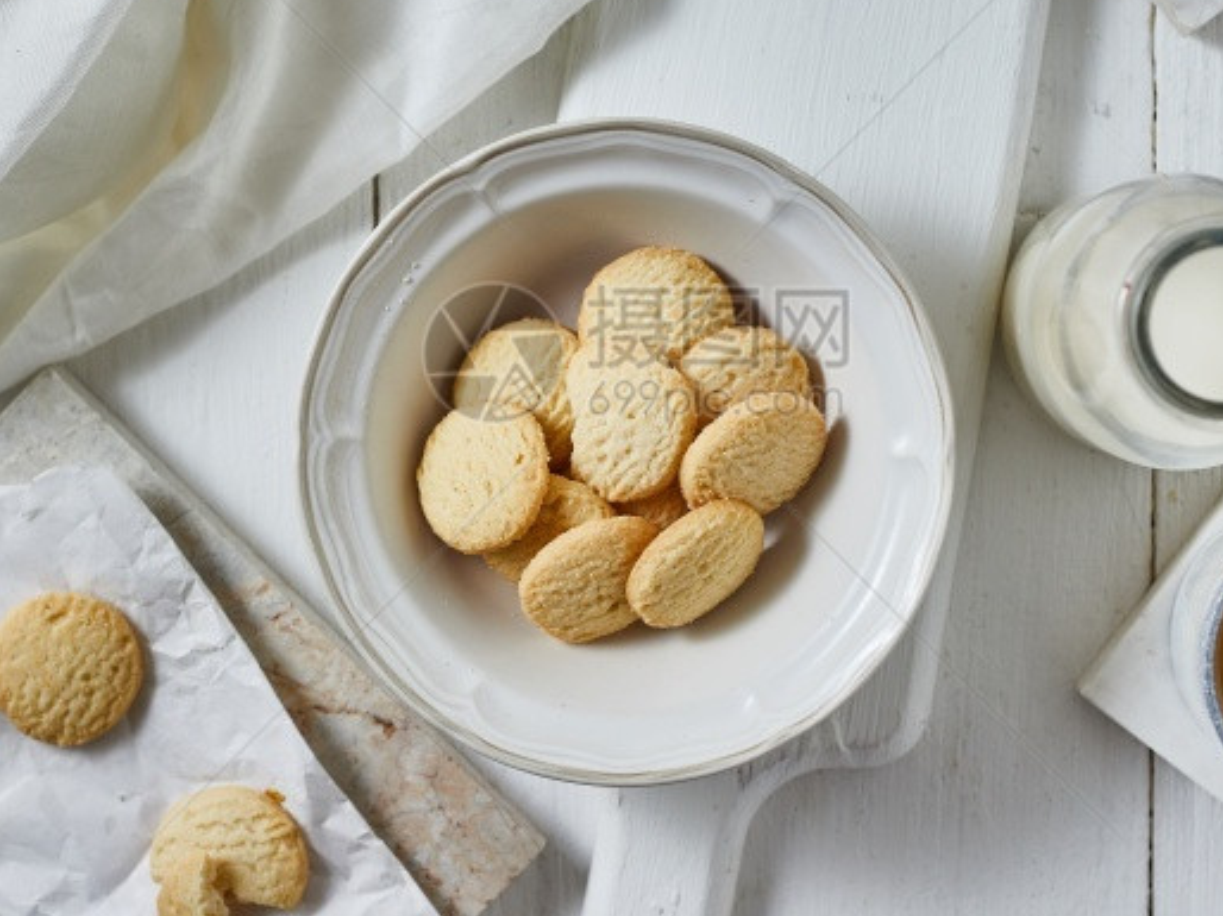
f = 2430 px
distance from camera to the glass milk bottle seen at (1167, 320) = 73.7 cm.
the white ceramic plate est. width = 19.7 cm.
